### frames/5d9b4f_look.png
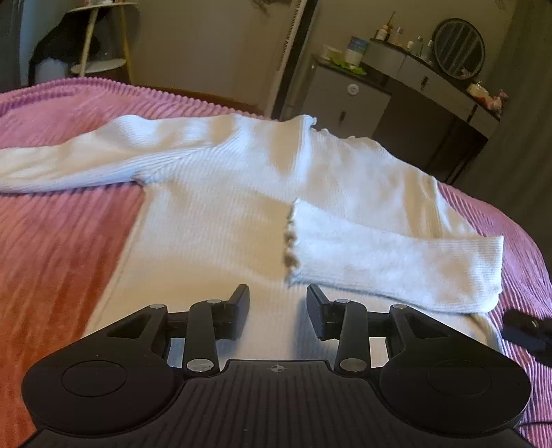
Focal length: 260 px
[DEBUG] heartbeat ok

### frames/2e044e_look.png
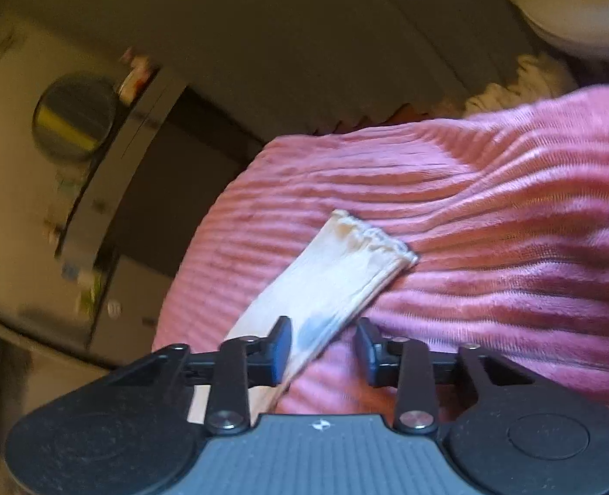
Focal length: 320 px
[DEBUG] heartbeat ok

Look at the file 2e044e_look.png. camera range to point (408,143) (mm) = 214
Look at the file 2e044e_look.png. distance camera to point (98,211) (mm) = 1038
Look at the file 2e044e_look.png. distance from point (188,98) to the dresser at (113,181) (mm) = 538
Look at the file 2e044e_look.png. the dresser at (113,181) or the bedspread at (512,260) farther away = dresser
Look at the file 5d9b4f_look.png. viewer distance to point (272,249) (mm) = 202
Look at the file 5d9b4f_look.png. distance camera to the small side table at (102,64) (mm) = 1141
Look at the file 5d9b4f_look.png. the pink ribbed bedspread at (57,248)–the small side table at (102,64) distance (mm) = 1710
